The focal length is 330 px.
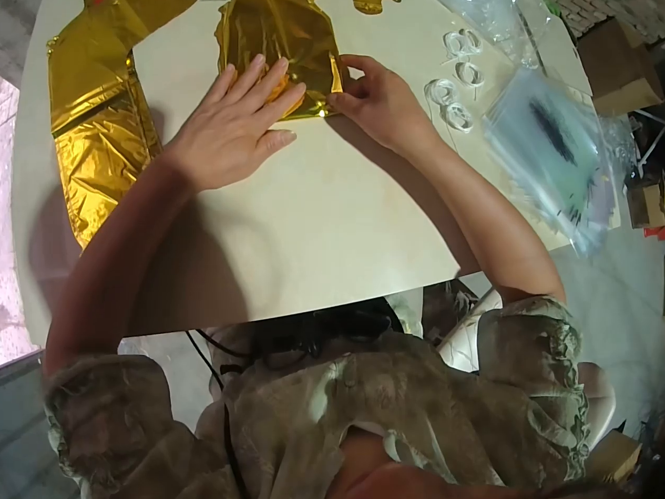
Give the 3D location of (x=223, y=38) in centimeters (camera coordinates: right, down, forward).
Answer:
(-12.2, -25.6, 31.5)

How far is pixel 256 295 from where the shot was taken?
32.5 centimetres

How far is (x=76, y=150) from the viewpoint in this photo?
0.930 feet

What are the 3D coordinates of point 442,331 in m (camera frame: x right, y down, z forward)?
(0.452, 0.326, 1.229)

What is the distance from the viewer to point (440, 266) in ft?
1.20

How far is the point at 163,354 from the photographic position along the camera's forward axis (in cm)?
105.3

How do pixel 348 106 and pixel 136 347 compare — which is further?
pixel 136 347

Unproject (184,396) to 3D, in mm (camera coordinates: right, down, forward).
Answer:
(-566, 587, 1086)

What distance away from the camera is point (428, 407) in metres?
0.26

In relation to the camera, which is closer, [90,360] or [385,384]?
[90,360]

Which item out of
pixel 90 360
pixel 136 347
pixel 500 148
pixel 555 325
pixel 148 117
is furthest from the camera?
pixel 136 347

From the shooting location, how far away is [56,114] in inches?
10.59

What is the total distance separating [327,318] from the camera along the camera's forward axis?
0.41m

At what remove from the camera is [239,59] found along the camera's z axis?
315 millimetres

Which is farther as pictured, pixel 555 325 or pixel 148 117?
pixel 148 117

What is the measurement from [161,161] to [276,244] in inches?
5.56

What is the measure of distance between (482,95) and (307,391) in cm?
43.0

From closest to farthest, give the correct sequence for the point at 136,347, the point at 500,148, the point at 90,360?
1. the point at 90,360
2. the point at 500,148
3. the point at 136,347

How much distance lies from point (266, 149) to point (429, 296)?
1.02m

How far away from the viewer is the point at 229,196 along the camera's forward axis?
31.8cm

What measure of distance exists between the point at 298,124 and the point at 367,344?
270 millimetres

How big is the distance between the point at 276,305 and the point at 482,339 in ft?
0.83

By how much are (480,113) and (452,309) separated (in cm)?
95.9
